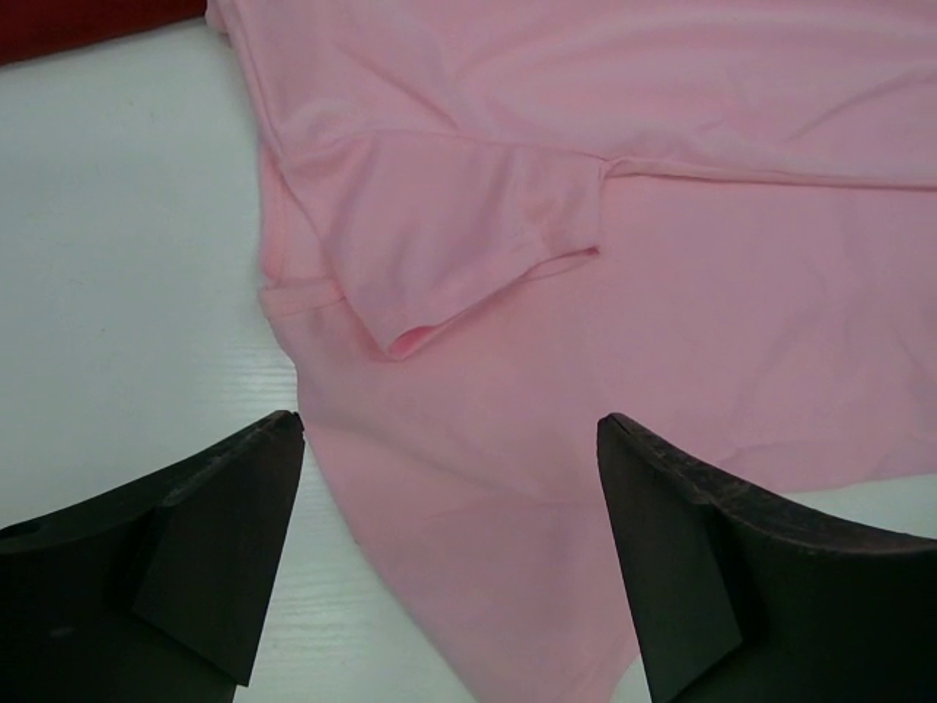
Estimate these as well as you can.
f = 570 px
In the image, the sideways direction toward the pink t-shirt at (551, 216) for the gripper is right.
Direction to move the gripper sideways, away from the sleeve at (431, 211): right.
